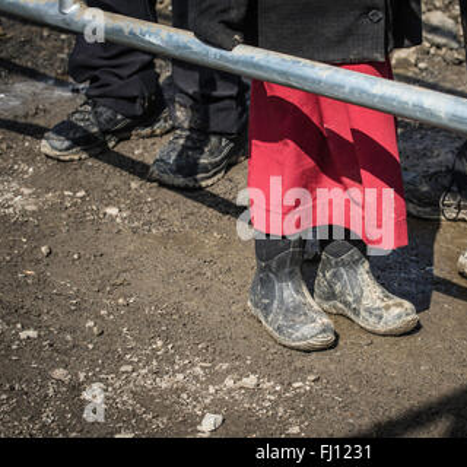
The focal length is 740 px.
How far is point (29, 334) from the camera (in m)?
2.24
